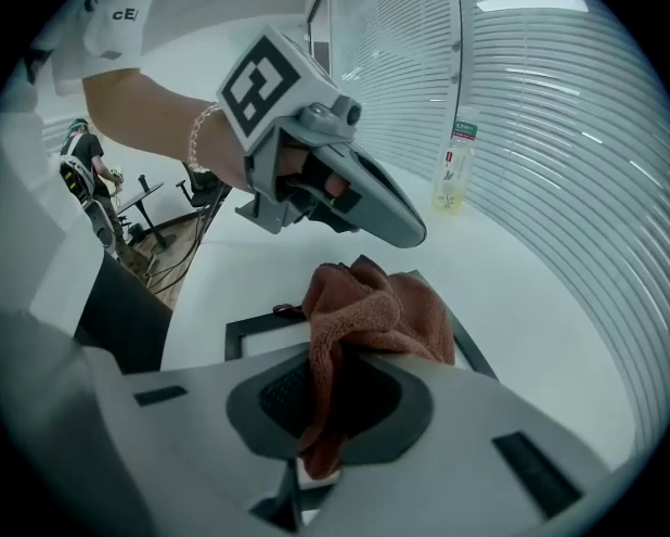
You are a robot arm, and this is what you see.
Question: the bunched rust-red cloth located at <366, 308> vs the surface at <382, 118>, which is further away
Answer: The surface at <382, 118>.

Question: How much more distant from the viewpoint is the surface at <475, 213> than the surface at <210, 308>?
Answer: 14.9 centimeters.

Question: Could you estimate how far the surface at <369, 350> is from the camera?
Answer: 8.7 centimeters.

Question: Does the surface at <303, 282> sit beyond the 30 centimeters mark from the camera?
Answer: No.

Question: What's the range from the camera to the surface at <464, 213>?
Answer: 29.8 centimeters.

